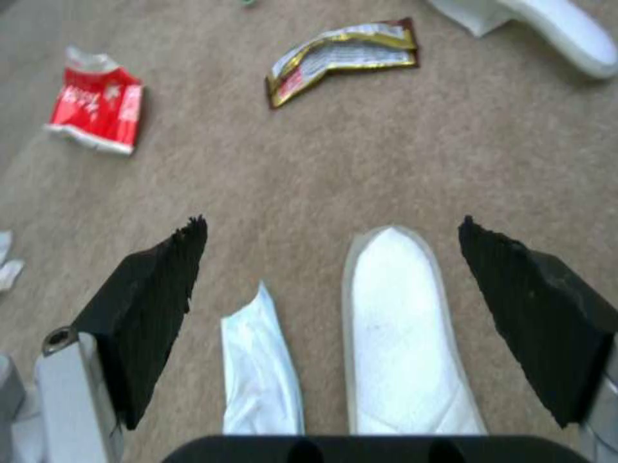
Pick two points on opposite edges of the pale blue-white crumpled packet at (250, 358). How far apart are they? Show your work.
True size: about 5.6 cm
Edge pixels: (223, 359), (291, 358)
Size in pixels = sqrt((291 - 223)^2 + (359 - 358)^2) = 68 px
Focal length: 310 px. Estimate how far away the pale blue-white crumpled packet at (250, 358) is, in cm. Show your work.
Depth = focal length * true size / size in pixels = 310 * 5.6 / 68 = 25.5 cm
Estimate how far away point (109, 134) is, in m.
0.384
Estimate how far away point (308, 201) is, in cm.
31.7
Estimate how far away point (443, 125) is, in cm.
32.6
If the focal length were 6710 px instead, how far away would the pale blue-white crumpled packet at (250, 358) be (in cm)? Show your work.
Depth = focal length * true size / size in pixels = 6710 * 5.6 / 68 = 552.6 cm
